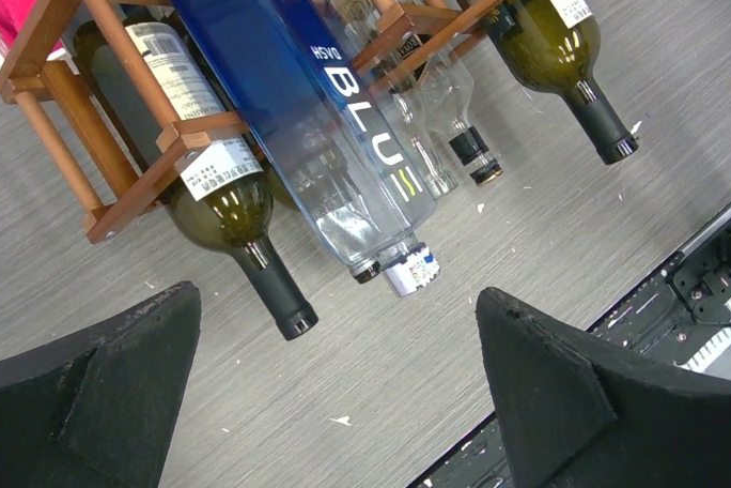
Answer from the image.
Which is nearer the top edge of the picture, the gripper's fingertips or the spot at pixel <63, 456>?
The gripper's fingertips
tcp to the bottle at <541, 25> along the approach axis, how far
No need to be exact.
11 inches
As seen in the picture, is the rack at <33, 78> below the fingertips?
No
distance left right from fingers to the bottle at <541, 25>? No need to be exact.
Right 6 inches
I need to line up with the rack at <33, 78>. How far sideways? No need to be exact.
Left 8 inches
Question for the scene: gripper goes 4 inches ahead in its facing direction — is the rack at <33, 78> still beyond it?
Yes
